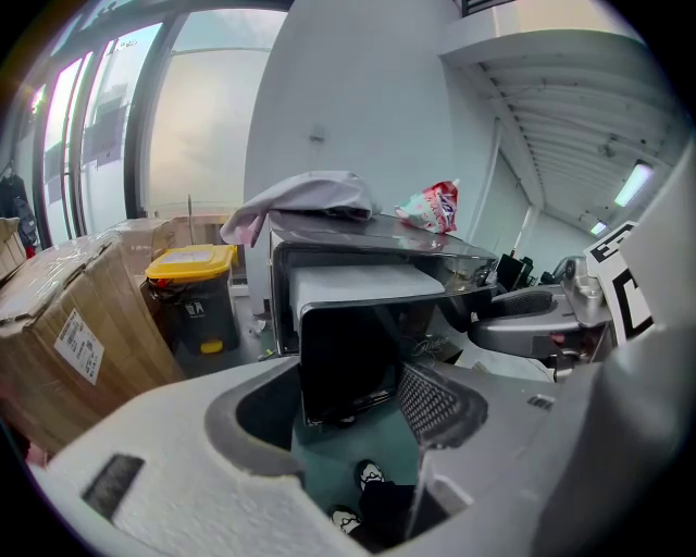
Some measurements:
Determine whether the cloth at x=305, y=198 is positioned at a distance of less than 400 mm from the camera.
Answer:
yes
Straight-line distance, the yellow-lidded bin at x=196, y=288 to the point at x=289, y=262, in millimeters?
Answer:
709 mm
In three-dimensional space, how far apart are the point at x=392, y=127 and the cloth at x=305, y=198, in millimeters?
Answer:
1107 mm
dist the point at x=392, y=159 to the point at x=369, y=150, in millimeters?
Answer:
188 mm
